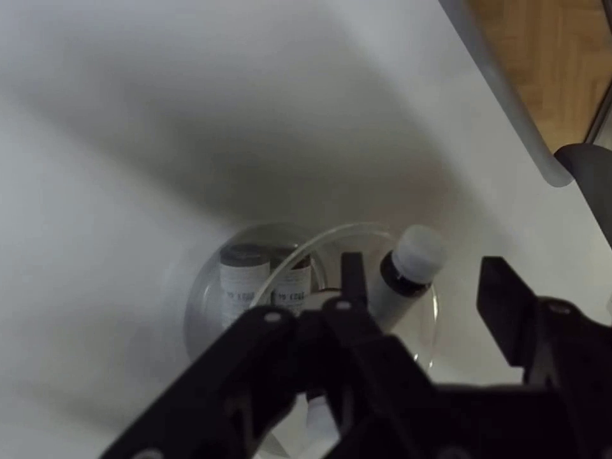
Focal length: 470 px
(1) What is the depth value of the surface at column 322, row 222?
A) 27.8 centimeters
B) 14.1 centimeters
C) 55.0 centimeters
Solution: A
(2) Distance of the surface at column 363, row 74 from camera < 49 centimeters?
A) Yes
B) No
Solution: A
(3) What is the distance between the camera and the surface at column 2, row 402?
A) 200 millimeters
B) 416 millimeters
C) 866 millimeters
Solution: A
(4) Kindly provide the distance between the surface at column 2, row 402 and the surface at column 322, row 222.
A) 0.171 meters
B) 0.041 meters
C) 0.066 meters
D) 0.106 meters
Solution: A
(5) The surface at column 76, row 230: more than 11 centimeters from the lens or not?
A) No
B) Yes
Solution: B
